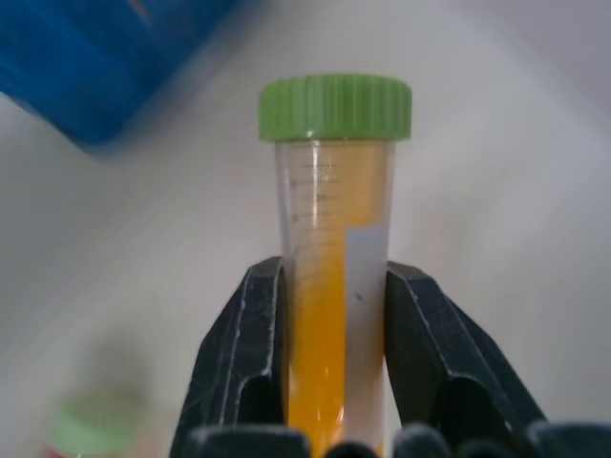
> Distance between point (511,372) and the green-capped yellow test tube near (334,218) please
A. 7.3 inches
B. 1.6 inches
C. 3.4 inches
B.
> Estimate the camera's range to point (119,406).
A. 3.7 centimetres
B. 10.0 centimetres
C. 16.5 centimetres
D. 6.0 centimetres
C.
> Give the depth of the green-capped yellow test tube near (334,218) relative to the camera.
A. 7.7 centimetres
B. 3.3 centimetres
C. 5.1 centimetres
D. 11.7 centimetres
A.
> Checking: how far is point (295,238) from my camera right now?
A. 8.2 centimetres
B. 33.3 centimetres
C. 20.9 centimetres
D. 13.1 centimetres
A.
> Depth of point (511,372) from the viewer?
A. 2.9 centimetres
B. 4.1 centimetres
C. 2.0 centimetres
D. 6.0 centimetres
D.
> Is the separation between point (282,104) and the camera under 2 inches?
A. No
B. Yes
A.
